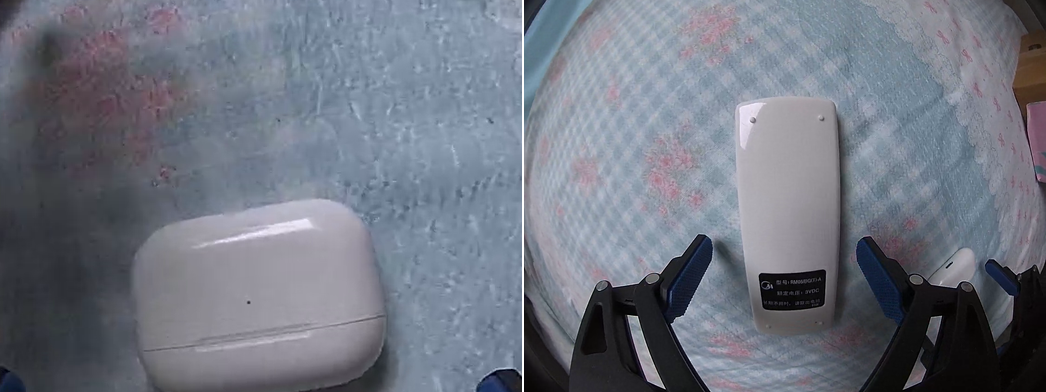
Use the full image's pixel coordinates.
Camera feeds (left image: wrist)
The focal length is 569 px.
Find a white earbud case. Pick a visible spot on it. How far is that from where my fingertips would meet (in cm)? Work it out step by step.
Where the fingertips would meet: at (251, 375), depth ≈ 12.9 cm
White earbud case: at (257, 298), depth ≈ 12.4 cm
Forward = object depth - fingertip depth = 12.4 - 12.9 = -0.5 cm
Right of the fingertips ≈ 0.1 cm
Down from the fingertips ≈ -1.9 cm
Distance = √(forward² + right² + down²) = √((-0.5)² + 0.1² + (-1.9)²) = 2.0 cm
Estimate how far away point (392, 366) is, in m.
0.134
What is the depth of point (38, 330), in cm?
14.3
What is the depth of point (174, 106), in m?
0.152
